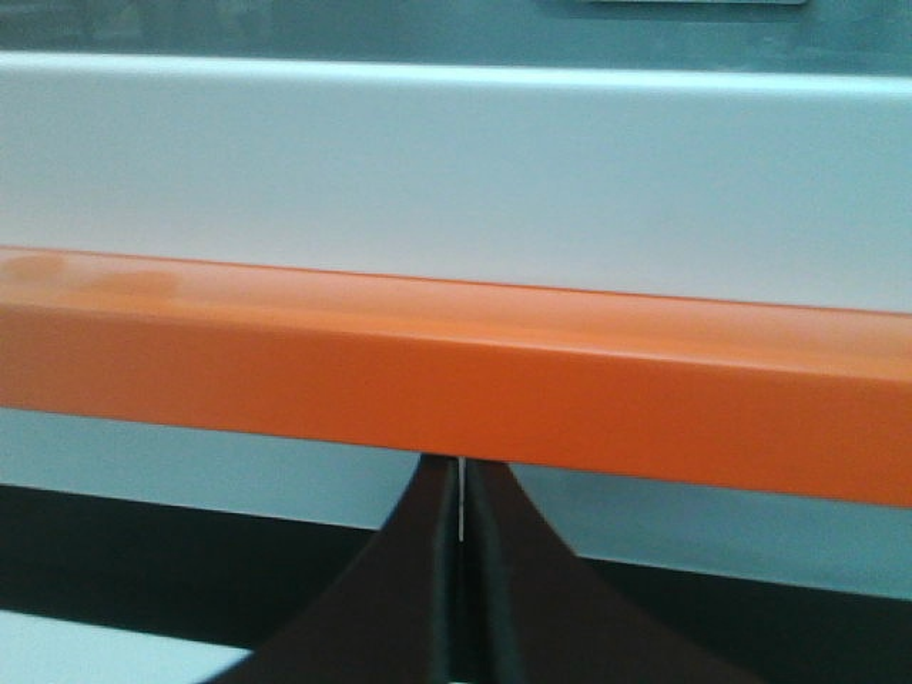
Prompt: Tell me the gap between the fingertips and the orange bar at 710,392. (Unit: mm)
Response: 45

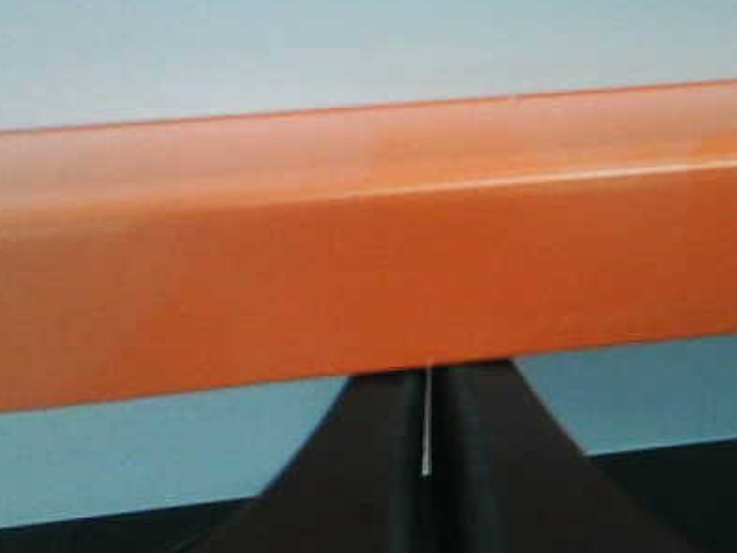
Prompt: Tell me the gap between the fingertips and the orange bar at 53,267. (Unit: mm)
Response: 52

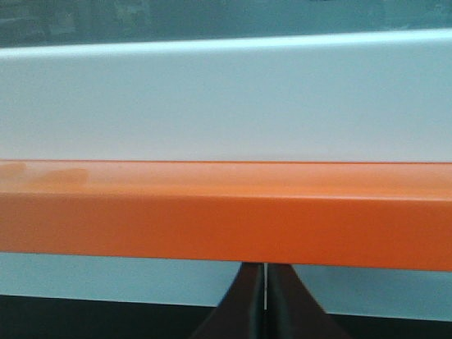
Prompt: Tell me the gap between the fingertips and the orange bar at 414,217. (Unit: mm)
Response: 47

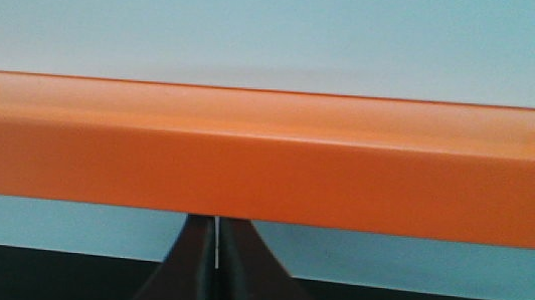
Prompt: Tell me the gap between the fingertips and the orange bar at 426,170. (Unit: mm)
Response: 51

